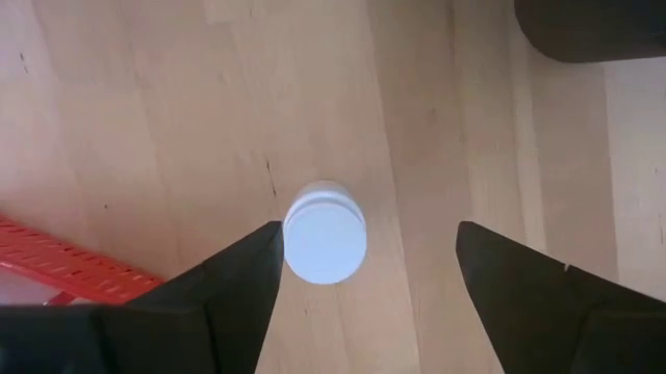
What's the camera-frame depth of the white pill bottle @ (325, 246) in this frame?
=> Close to 0.139 meters.
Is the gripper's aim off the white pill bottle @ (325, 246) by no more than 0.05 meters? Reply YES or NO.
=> YES
